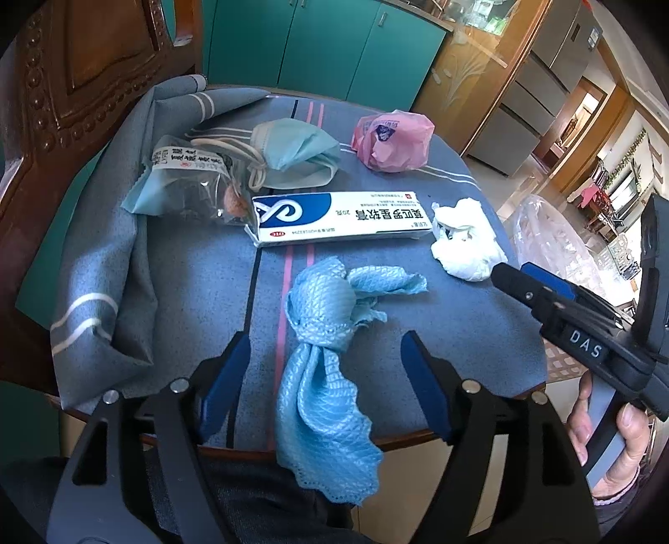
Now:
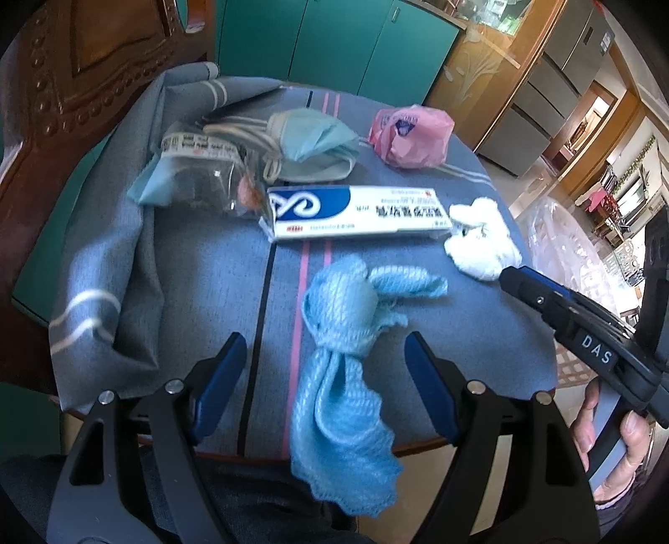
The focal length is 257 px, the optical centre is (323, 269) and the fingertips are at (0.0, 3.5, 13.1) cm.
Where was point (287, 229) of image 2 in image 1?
[270, 234]
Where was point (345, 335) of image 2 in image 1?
[322, 329]
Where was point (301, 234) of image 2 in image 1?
[283, 239]
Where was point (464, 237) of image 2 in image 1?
[449, 239]
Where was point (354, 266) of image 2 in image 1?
[332, 266]
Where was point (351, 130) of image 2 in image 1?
[332, 138]
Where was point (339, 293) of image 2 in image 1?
[317, 291]
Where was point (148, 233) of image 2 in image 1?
[141, 242]
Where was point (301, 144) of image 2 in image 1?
[283, 154]
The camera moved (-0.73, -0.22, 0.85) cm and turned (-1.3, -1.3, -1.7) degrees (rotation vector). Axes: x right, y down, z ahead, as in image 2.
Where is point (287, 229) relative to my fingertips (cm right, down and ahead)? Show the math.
Match in image 1: (270, 234)
Lens distortion: small
With the camera's turn undone = (270, 234) rotated by (1.3, 1.3, 1.7) degrees = (277, 227)
Disparity in x = 277 - 287 = -10 px
Pixels from centre = 277 - 323 = -46 px
Depth = (focal length * move right - pixels from centre * move ahead) / disparity = (257 * (-0.73) - (-46) * 0.85) / (-10) = (-187.61 - (-39.1)) / (-10) = -148.51 / (-10) = 14.9 cm
Right of the camera = (x - centre x) * depth / focal length = (287 - 323) * 14.9 / 257 = -2.1 cm
Down from the camera = (y - centre y) * depth / focal length = (229 - 269) * 14.9 / 257 = -2.3 cm
Offset = (right, down, depth) - fingertips = (-2.1, -2.3, 14.9) - (0.0, 3.5, 13.1) = (-2.1, -5.8, 1.8) cm
Would the fingertips close on that exact spot? no
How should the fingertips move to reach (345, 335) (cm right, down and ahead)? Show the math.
Match in image 1: (322, 329)
Lens distortion: small
With the camera's turn undone = (322, 329) rotated by (1.3, 1.3, 1.7) degrees = (326, 323)
Disparity in x = 326 - 345 = -19 px
Pixels from centre = 326 - 323 = 3 px
Depth = (focal length * move right - pixels from centre * move ahead) / disparity = (257 * (-0.73) - 3 * 0.85) / (-19) = (-187.61 - 2.55) / (-19) = -190.16 / (-19) = 10.0 cm
Right of the camera = (x - centre x) * depth / focal length = (345 - 323) * 10.0 / 257 = 0.9 cm
Down from the camera = (y - centre y) * depth / focal length = (335 - 269) * 10.0 / 257 = 2.6 cm
Offset = (right, down, depth) - fingertips = (0.9, 2.6, 10.0) - (0.0, 3.5, 13.1) = (0.9, -0.9, -3.1) cm
Would the fingertips close on that exact spot? maybe
